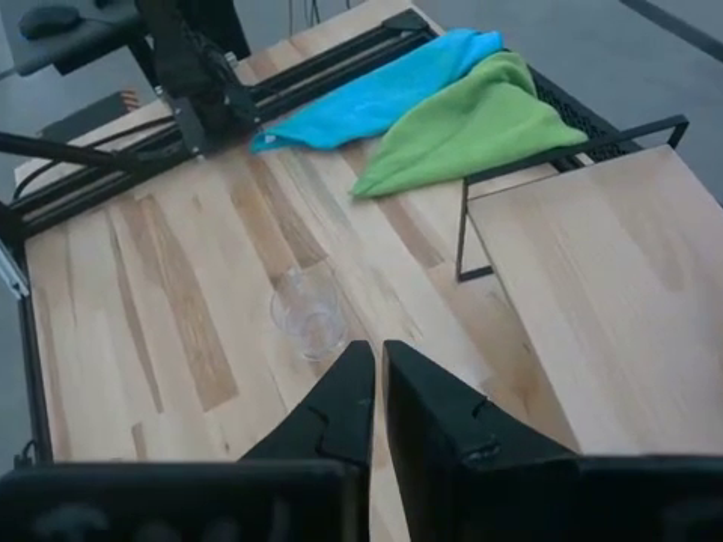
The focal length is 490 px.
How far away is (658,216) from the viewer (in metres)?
0.44

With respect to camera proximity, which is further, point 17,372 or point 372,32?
point 17,372

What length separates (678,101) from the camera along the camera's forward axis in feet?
5.99

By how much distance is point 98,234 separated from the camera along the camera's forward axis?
725 millimetres

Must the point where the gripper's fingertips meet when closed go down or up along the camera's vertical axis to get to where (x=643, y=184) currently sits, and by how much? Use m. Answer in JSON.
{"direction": "up", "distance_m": 0.097}

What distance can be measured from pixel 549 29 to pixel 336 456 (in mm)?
2477

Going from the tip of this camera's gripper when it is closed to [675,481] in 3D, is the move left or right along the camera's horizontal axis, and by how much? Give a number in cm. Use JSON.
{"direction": "right", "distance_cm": 2.0}

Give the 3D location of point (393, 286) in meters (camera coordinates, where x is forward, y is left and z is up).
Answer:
(0.609, -0.039, -0.020)

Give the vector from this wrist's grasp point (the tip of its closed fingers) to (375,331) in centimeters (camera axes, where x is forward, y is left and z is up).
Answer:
(47.2, -1.3, -5.3)

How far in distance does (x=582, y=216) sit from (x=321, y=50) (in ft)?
1.97

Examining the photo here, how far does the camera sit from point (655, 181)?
1.501ft

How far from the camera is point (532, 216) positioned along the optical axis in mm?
456

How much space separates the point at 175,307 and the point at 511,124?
51.9 centimetres

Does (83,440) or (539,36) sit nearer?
(83,440)

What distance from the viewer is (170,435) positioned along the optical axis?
54.8 centimetres

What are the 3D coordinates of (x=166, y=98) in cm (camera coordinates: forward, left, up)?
(84.8, 34.7, 30.7)

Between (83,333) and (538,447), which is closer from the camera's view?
(538,447)

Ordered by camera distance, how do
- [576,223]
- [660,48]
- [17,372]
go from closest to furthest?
[576,223], [17,372], [660,48]

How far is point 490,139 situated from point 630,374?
1.323 feet

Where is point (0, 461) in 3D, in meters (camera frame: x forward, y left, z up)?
(1.508, 1.181, -0.625)

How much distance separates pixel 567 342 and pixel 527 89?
496 mm

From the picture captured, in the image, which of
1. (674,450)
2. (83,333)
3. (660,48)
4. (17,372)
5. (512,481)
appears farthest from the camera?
(660,48)

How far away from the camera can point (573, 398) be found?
1.219 feet

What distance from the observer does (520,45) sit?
212.0 centimetres

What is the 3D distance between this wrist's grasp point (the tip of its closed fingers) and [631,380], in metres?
0.34

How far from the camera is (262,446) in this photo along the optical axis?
60mm

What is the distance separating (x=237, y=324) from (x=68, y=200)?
387 millimetres
